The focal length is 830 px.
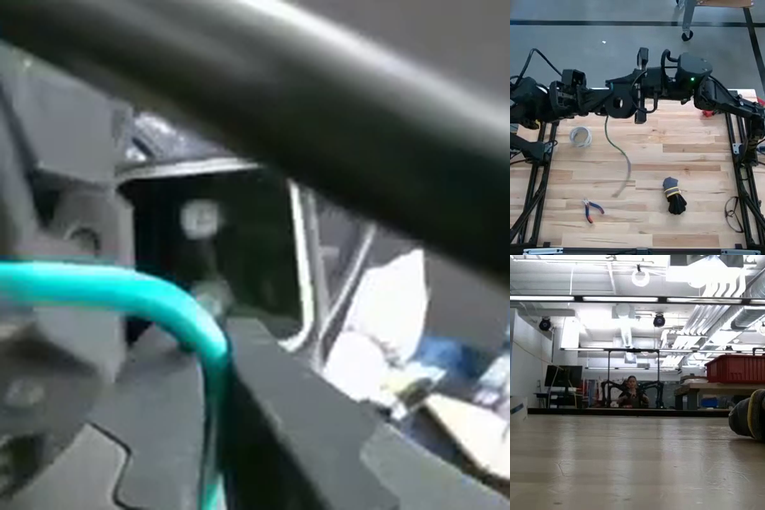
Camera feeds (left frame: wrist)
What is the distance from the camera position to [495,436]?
229.2 centimetres

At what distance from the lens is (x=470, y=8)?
11.188 feet

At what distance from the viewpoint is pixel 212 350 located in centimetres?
9.5

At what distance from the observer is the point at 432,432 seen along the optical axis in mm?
2363

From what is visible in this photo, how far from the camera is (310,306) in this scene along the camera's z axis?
0.183 m

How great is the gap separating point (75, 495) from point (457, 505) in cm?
2.8

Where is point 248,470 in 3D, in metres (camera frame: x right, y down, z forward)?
(-0.001, 0.021, 0.083)

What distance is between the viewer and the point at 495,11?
3.420 meters

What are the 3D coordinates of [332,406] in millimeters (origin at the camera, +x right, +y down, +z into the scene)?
(7, 14, 81)

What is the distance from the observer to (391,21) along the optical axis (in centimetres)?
339.7

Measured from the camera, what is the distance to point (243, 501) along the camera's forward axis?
0.087 meters

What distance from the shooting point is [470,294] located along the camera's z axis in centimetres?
356.5

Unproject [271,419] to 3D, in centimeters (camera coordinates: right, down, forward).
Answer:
(0.1, 1.5, 7.7)
